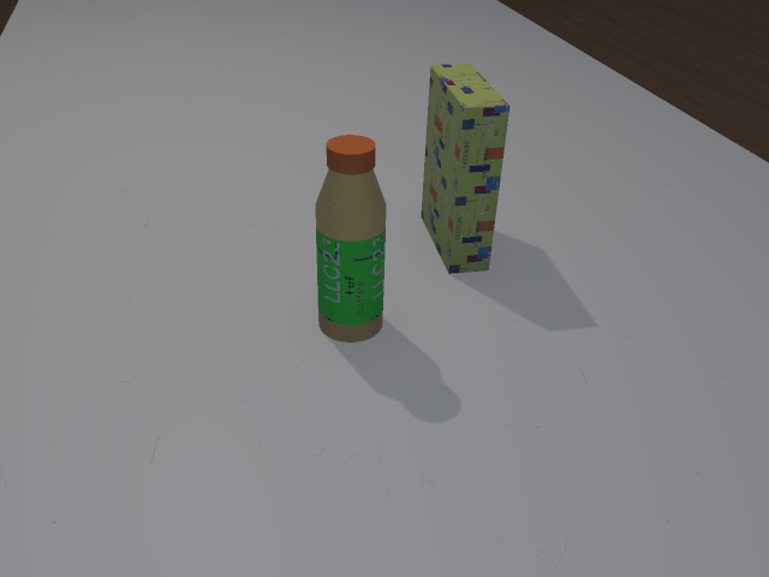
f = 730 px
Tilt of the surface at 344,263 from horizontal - 90°
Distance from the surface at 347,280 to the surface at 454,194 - 119 millimetres
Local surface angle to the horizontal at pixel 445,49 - 0°
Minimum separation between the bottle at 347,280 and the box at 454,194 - 76 millimetres
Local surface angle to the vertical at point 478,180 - 0°
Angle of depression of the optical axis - 34°
